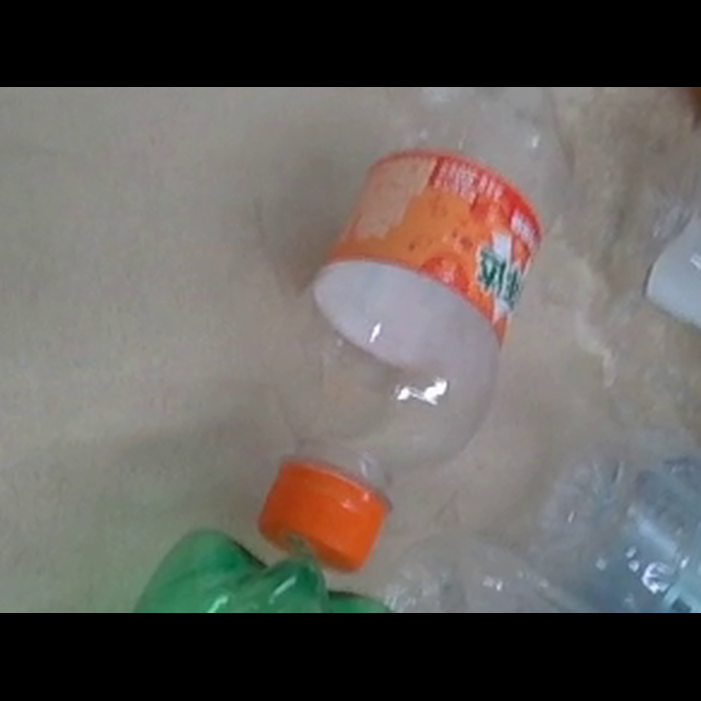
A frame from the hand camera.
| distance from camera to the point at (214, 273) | 0.286m |
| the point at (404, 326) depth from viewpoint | 0.259m |
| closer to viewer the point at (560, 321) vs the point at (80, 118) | the point at (80, 118) |
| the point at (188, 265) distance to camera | 0.283m |
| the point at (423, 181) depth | 0.263m |
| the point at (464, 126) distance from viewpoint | 0.281m |
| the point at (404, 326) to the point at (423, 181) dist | 0.042m |
